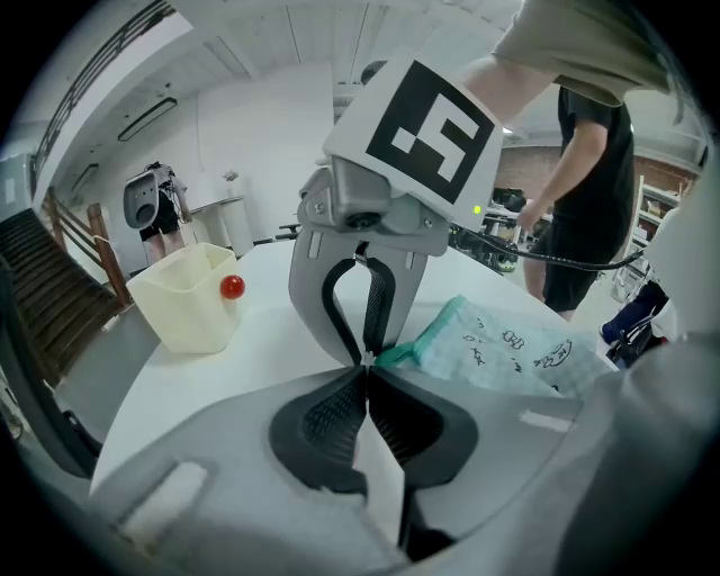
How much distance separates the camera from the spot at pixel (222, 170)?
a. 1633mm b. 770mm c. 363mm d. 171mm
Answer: a. 1633mm
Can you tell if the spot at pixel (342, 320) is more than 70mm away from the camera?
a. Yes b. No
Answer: a. Yes
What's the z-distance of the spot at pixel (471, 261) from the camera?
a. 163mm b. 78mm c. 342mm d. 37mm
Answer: c. 342mm
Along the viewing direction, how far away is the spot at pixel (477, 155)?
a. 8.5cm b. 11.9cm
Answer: a. 8.5cm
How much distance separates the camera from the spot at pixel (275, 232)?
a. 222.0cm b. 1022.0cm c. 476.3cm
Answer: a. 222.0cm
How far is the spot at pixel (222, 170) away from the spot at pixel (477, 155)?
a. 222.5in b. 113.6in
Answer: b. 113.6in
